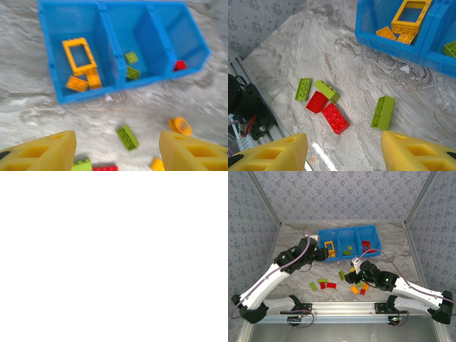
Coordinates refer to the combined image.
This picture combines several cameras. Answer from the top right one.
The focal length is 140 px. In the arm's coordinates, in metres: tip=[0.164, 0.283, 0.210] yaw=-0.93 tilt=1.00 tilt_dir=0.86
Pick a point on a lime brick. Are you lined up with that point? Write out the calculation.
Lime brick: pixel (326, 91)
Spot straight below the gripper: (378, 154)
Offset right in the picture ≈ -0.095 m
Offset up in the picture ≈ 0.132 m
Picture right, in the arm's axes = (cos(yaw), sin(yaw)) = (cos(-0.93), sin(-0.93)) = (0.598, -0.802)
Picture up, in the arm's axes = (-sin(yaw), cos(yaw)) = (0.802, 0.598)
Move = offset right × picture right + offset up × picture up = -0.095 × (0.598, -0.802) + 0.132 × (0.802, 0.598) = (0.049, 0.155) m
Target = tip + move = (0.164, 0.283) + (0.049, 0.155) = (0.213, 0.438) m
Distance to move = √(0.049² + 0.155²) = 0.163 m
Lined up (within 0.02 m)? 0.163 ≥ 0.02, so no
